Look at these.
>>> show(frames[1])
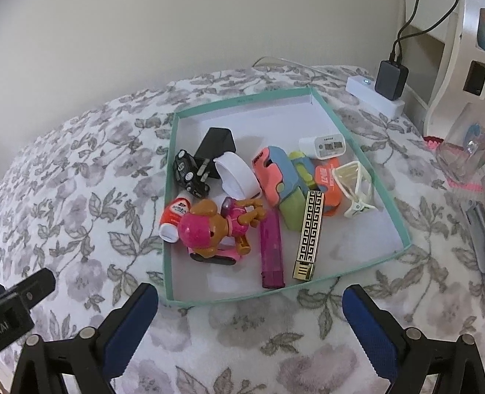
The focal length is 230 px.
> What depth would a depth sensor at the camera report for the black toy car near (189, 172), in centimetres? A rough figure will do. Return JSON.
{"estimate_cm": 24}
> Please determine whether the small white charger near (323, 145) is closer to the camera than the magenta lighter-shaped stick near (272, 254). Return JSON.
{"estimate": false}
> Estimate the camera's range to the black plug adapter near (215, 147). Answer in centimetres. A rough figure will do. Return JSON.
{"estimate_cm": 26}
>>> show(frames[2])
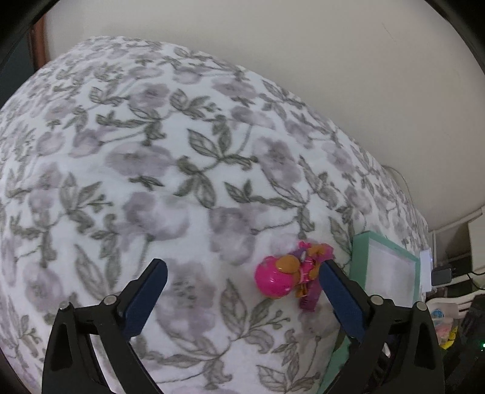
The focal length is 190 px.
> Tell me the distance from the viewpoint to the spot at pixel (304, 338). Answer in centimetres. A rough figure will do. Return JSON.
{"estimate_cm": 16}
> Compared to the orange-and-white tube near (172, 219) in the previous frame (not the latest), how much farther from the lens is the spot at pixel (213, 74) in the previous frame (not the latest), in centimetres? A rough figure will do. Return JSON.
{"estimate_cm": 28}
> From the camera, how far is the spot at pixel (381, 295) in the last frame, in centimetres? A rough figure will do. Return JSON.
{"estimate_cm": 21}
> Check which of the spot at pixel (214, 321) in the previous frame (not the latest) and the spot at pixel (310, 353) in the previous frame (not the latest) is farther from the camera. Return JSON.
{"estimate": "spot at pixel (214, 321) in the previous frame (not the latest)"}
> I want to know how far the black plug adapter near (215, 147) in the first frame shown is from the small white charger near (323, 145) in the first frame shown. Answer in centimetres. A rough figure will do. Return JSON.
{"estimate_cm": 12}
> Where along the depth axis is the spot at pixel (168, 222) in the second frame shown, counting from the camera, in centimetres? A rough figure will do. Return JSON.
{"estimate_cm": 16}
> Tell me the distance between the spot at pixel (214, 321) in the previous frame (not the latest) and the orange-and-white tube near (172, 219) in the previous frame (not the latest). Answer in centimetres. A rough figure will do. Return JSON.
{"estimate_cm": 10}
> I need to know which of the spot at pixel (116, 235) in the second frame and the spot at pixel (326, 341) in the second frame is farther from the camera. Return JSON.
{"estimate": "spot at pixel (326, 341) in the second frame"}
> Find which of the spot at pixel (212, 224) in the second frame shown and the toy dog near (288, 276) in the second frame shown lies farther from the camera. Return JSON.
{"estimate": "spot at pixel (212, 224) in the second frame shown"}
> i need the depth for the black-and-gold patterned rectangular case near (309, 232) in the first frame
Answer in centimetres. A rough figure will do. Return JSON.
{"estimate_cm": 19}
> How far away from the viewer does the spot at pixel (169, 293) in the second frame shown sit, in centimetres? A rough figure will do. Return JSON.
{"estimate_cm": 14}
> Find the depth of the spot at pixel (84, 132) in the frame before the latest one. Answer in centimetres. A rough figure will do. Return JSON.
{"estimate_cm": 45}
